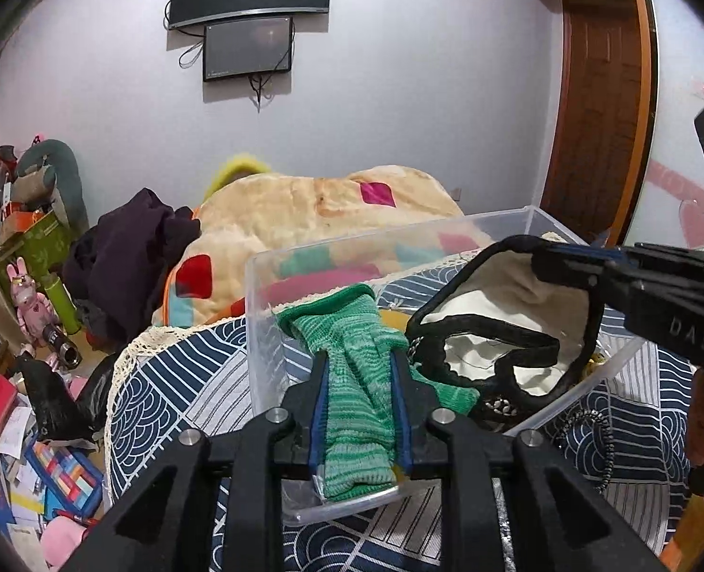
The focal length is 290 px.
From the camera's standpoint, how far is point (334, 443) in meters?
0.090

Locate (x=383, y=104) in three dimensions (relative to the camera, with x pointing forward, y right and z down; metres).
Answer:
(1.305, 0.154, -0.941)

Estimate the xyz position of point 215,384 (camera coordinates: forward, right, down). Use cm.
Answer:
(19.4, -10.3, 7.4)

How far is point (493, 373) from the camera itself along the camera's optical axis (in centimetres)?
12.2

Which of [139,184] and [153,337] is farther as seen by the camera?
[139,184]

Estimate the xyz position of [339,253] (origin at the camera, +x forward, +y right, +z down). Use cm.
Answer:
(20.4, -0.9, -2.3)

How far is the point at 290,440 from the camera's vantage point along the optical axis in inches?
2.74

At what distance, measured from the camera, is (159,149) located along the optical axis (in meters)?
1.063

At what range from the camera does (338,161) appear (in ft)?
4.694

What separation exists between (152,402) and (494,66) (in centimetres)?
210.2

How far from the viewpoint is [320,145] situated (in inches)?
53.06

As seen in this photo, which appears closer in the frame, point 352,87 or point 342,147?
point 352,87

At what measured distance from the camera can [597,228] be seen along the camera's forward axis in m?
1.453

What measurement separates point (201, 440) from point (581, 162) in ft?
7.682

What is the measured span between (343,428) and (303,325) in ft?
0.194

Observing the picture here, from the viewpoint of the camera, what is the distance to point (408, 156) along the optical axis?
1.524 m

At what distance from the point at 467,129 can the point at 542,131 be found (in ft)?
2.610

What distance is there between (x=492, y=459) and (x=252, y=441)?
62 millimetres

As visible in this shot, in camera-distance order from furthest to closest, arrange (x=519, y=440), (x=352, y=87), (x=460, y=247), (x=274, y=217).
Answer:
(x=352, y=87)
(x=274, y=217)
(x=460, y=247)
(x=519, y=440)

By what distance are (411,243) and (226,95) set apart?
133.7 centimetres

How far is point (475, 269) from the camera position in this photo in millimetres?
177

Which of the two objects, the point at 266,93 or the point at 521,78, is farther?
the point at 521,78

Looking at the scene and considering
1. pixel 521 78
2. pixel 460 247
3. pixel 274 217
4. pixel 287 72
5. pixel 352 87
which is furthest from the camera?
pixel 521 78
